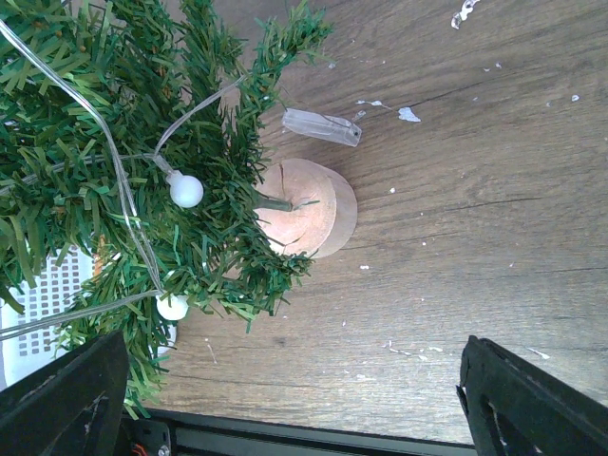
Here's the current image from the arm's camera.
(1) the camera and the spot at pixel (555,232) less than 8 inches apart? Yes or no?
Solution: no
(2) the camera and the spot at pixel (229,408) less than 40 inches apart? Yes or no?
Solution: yes
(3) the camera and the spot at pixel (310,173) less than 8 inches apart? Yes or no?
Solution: no
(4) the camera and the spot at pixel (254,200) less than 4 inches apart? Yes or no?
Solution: no
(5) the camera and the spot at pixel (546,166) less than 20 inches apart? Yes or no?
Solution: yes
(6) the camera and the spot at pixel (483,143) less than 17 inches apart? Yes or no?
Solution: yes
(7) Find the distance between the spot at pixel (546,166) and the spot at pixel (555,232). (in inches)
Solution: About 2.0 inches.
